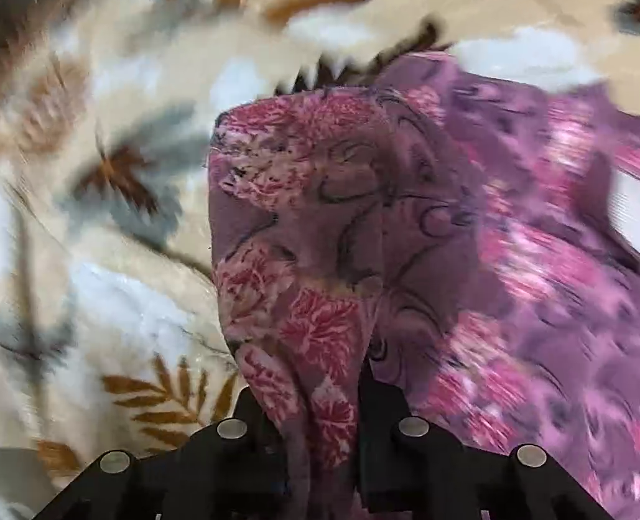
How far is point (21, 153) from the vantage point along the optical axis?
269 mm

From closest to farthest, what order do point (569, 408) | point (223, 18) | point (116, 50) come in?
1. point (569, 408)
2. point (223, 18)
3. point (116, 50)

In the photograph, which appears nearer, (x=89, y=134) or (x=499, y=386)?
(x=499, y=386)

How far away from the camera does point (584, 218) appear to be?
0.508ft

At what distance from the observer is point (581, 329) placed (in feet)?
0.514

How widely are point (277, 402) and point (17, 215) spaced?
0.314 m

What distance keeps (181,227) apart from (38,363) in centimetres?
17.0

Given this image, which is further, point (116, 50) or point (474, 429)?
point (116, 50)

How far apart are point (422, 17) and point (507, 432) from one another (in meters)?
0.260

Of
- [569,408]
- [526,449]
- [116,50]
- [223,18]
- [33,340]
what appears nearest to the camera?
[526,449]

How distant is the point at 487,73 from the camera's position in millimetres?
202

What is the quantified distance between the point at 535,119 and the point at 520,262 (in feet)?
0.267

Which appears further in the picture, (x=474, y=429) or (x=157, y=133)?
(x=157, y=133)

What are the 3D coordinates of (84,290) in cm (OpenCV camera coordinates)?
(-16.1, 2.2, 22.9)

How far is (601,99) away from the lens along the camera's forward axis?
0.530 feet

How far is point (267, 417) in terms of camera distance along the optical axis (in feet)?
0.270

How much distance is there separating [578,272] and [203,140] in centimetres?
23.8

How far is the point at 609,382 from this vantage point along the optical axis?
14.8cm

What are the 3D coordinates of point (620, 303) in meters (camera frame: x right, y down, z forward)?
(0.155, 0.023, 0.153)

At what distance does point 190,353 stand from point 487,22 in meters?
0.288

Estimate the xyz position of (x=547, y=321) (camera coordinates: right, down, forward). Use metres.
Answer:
(0.109, 0.030, 0.160)

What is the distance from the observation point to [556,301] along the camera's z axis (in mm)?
158

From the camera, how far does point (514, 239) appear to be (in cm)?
16.2
